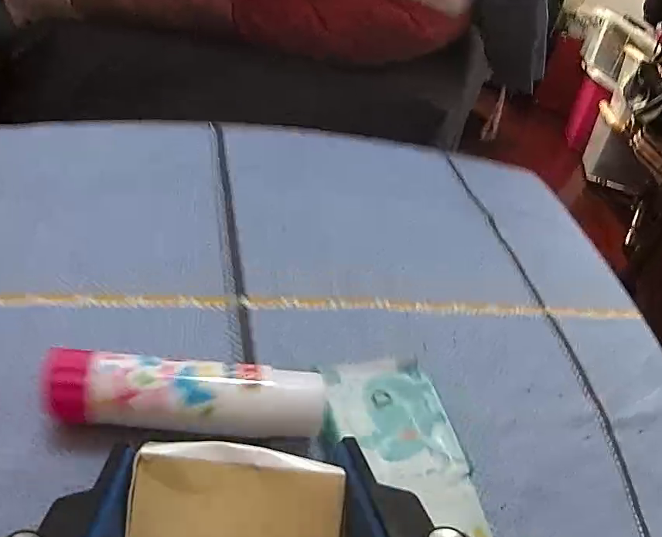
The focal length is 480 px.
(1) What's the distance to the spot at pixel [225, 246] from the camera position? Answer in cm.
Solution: Approx. 21.2cm.
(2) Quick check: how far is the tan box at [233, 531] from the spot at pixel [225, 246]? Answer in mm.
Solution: Approx. 145mm.
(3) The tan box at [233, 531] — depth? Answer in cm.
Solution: Approx. 8.6cm.
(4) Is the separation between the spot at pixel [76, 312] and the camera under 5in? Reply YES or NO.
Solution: NO.
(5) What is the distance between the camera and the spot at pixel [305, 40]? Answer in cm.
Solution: Approx. 40.0cm.
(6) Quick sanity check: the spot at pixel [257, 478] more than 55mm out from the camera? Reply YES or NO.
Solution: YES.
